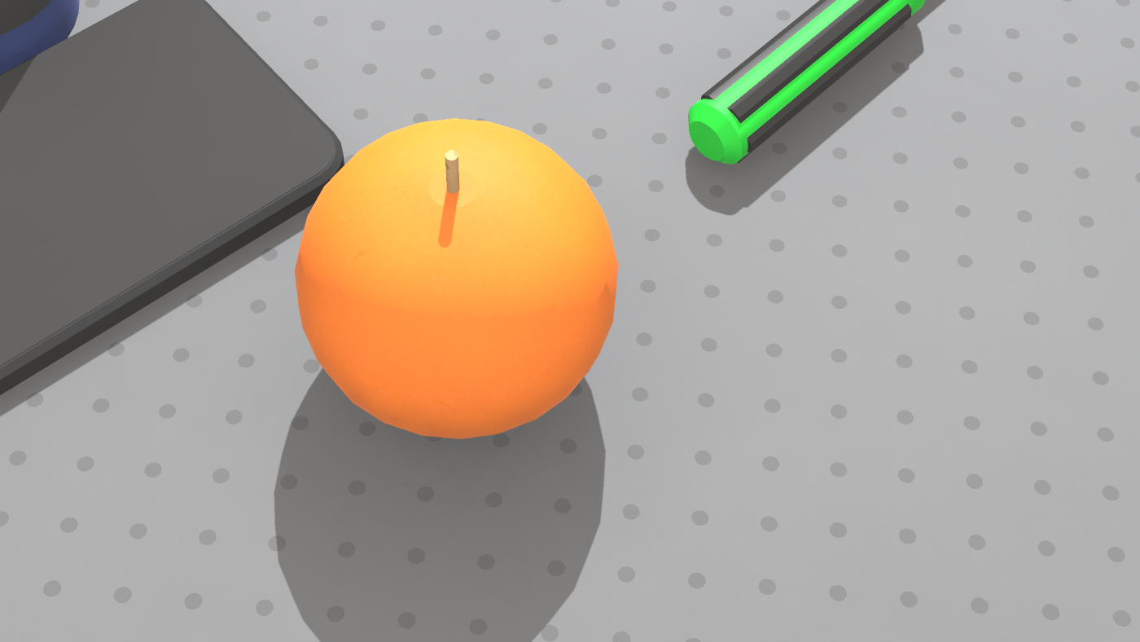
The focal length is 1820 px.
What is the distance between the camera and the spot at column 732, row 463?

I'd say 39.0 centimetres.

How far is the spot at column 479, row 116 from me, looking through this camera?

It's 44.1 centimetres away.

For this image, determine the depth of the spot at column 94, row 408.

I'd estimate 39.3 centimetres.

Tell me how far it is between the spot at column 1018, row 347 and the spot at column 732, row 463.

Just about 7.3 centimetres.

